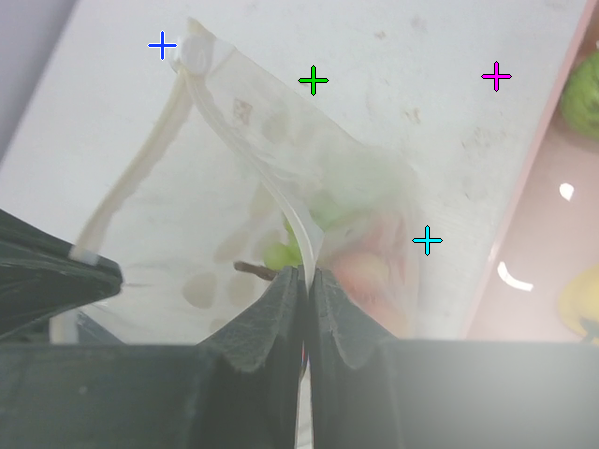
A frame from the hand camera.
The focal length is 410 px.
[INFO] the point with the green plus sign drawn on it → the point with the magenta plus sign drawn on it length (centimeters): 18.0
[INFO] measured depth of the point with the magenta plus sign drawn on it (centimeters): 36.3
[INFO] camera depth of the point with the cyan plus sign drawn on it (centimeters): 36.3
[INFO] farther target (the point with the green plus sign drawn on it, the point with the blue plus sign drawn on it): point with the blue plus sign drawn on it
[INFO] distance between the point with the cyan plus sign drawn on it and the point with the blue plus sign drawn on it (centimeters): 40.5
